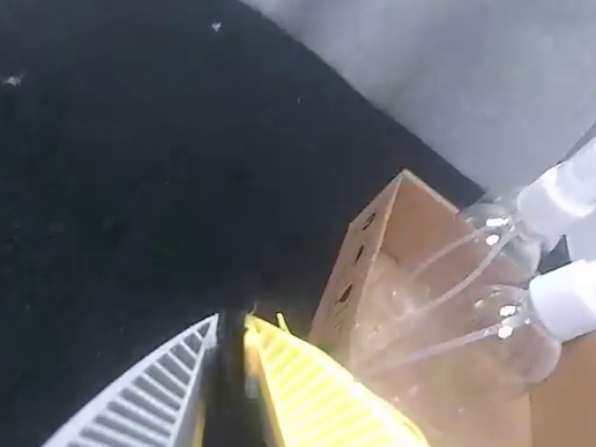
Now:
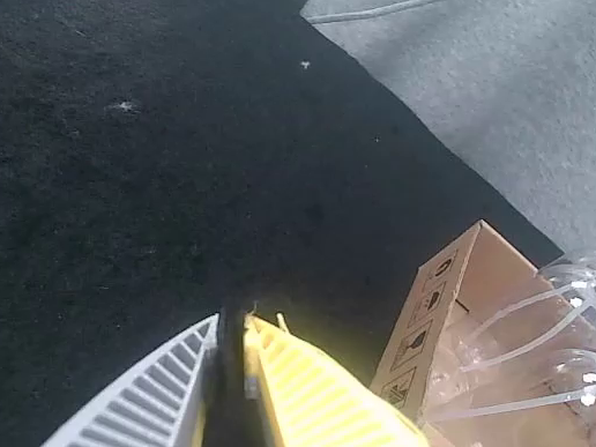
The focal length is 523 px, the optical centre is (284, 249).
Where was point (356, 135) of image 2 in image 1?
[276, 95]
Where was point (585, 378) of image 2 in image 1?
[501, 311]
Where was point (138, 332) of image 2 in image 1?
[48, 315]
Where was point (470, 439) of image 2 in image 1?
[408, 384]
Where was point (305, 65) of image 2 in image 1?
[217, 27]
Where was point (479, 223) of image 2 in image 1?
[402, 173]
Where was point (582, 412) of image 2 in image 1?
[501, 344]
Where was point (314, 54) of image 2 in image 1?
[226, 16]
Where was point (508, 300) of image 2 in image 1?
[433, 246]
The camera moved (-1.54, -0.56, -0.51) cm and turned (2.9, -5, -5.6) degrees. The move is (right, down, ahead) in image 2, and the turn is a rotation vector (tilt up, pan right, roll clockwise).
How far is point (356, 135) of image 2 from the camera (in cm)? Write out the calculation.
Same point in image 1: (276, 95)
Lens distortion: small
With the camera's turn undone = (276, 95) rotated by (-2.9, 5, 5.6) degrees = (335, 125)
Parallax in x = 335 − 356 = -21 px
Pixels from centre = 335 − 284 = 51 px
Depth = (focal length × move right − pixels from centre × move ahead) / parallax = (523 × (-1.54) − 51 × (-0.51)) / (-21) = (-805.42 − (-26.01)) / (-21) = -779.41 / (-21) = 37.1 cm
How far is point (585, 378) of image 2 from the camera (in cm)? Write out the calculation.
Same point in image 1: (501, 311)
Lens distortion: small
With the camera's turn undone = (501, 311) rotated by (-2.9, 5, 5.6) degrees = (550, 365)
Parallax in x = 550 − 585 = -35 px
Pixels from centre = 550 − 284 = 266 px
Depth = (focal length × move right − pixels from centre × move ahead) / parallax = (523 × (-1.54) − 266 × (-0.51)) / (-35) = (-805.42 − (-135.66)) / (-35) = -669.76 / (-35) = 19.1 cm
